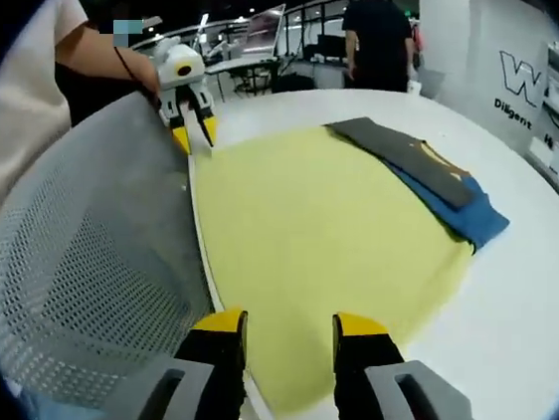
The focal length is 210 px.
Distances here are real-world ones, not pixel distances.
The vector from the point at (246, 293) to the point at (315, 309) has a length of 58 millimeters.
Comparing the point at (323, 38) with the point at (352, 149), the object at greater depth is the point at (323, 38).
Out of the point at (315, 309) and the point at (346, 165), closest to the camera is the point at (315, 309).
